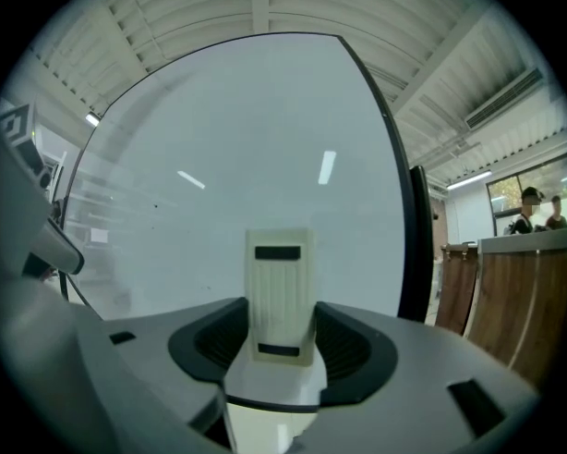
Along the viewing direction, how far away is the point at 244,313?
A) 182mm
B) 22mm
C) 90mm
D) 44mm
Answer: C
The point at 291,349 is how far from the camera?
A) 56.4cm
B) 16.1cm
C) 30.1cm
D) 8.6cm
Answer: D
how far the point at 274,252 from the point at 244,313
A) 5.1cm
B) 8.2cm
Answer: A
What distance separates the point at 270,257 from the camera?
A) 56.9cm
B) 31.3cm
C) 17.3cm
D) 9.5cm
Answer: D
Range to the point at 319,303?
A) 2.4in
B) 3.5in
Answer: B
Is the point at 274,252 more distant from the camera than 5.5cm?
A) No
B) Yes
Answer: B
